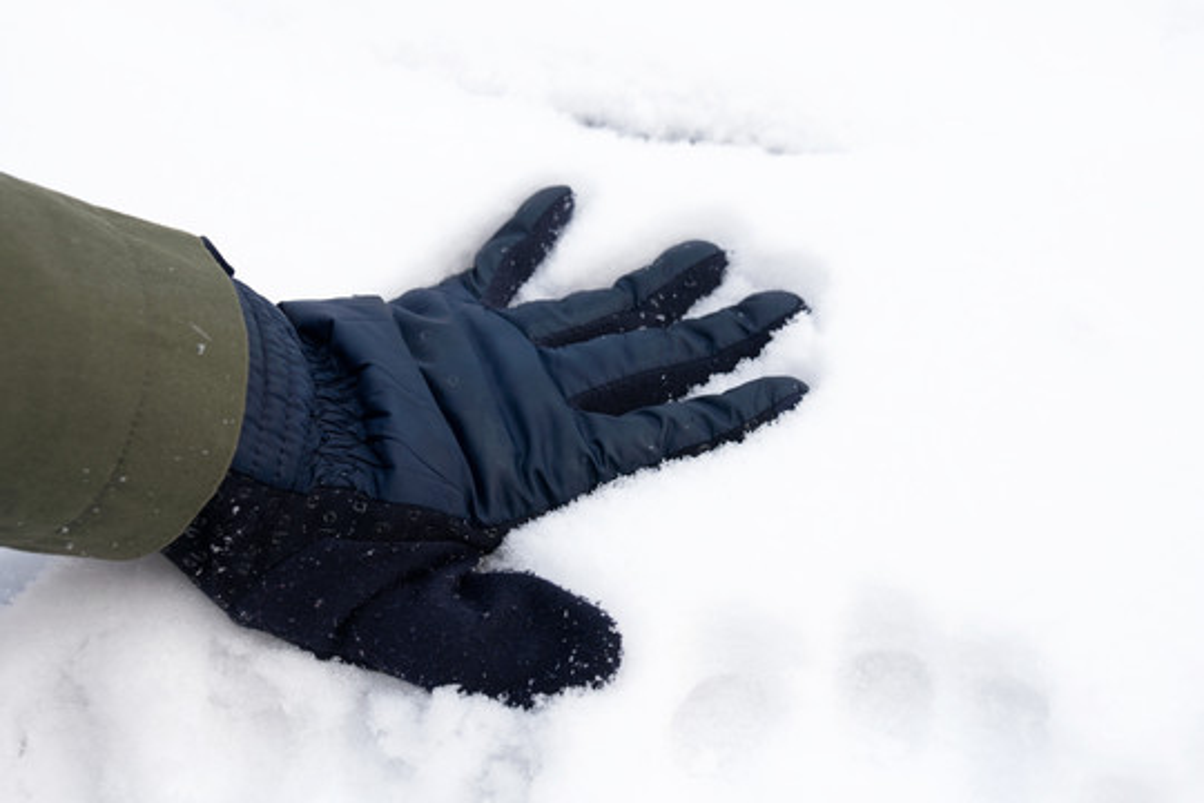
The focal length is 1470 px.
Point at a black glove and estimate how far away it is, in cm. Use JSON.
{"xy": [464, 456], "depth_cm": 52.3}
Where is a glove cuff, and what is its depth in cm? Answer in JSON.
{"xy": [275, 400], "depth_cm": 47.9}
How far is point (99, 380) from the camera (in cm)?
43.0
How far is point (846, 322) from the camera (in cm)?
60.0
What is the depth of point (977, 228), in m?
0.629
